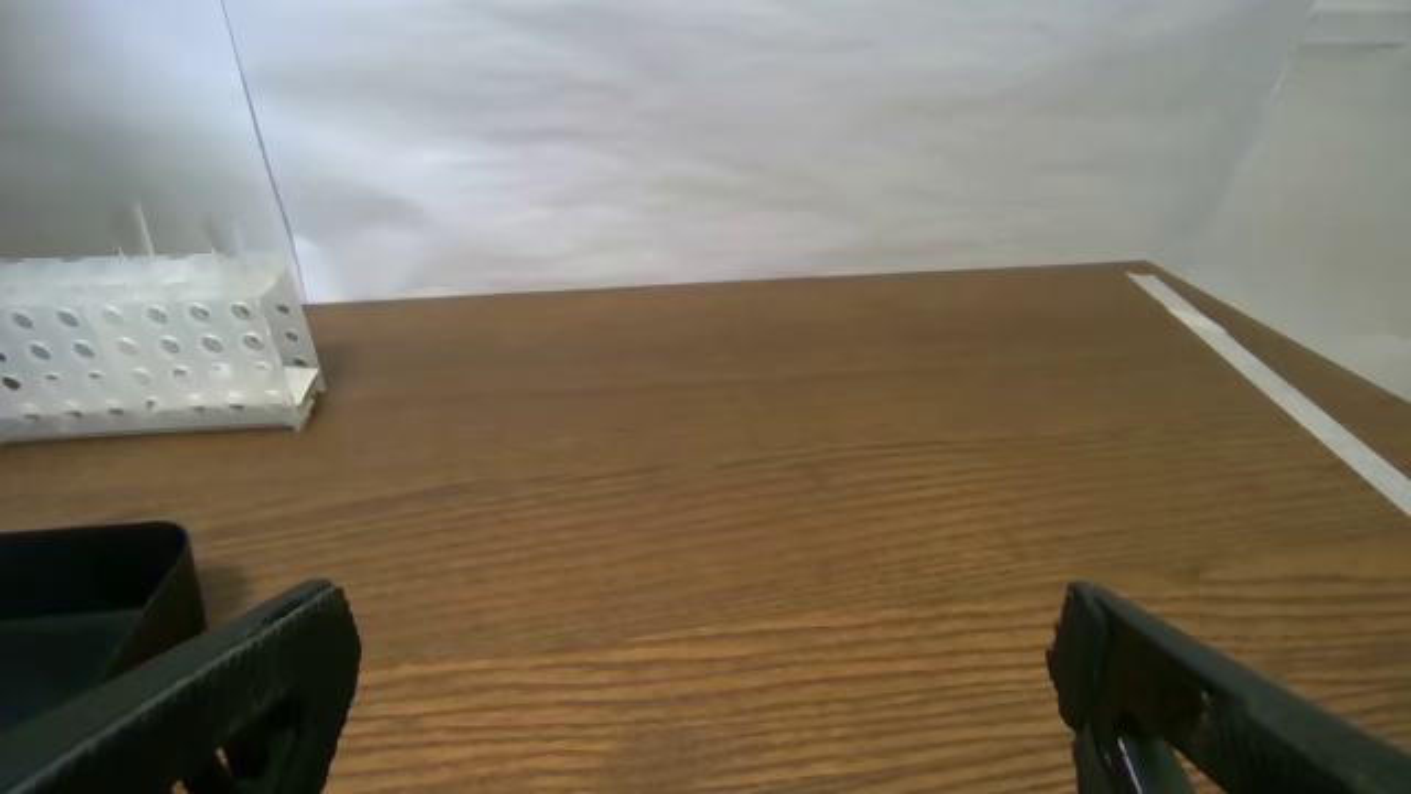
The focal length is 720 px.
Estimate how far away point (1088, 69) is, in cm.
59.6
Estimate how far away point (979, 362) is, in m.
0.532
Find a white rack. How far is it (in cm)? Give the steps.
Location: (155, 342)
Edge pixels: (154, 257), (162, 431)
Size in pixels = √((162 - 154)² + (431 - 257)²) = 174 px
Physical size ≈ 10.3 cm
Depth = focal length · physical size / size in pixels = 720 · 10.3 / 174 = 42.6 cm
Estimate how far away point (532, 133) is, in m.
0.555
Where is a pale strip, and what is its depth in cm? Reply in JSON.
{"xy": [1370, 464], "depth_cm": 43.2}
